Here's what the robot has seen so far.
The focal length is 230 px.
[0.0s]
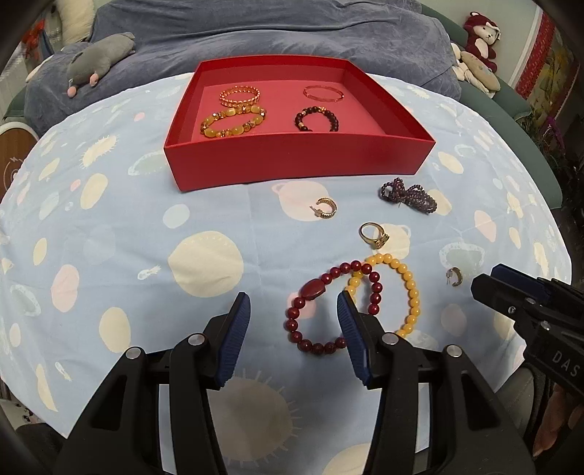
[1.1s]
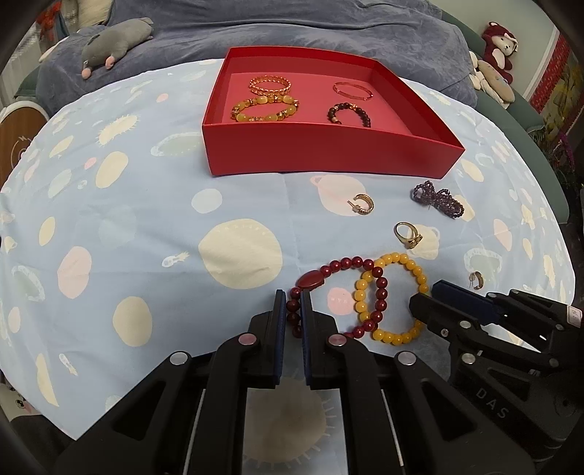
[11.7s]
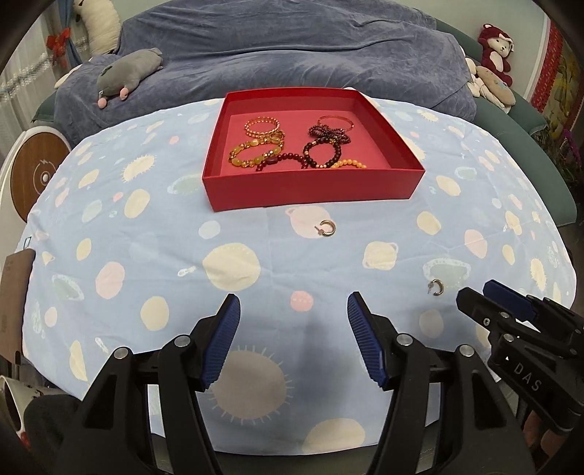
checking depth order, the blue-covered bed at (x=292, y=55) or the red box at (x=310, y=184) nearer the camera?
the red box
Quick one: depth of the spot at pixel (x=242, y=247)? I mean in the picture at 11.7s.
21.4 cm
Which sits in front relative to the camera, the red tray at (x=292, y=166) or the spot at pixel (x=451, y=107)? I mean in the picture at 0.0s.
the red tray at (x=292, y=166)
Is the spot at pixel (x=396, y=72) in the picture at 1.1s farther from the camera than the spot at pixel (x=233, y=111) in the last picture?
yes
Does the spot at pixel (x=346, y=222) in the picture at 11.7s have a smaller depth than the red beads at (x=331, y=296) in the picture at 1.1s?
no
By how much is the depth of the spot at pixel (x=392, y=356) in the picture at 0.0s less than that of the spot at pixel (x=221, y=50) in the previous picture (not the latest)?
49.4 cm
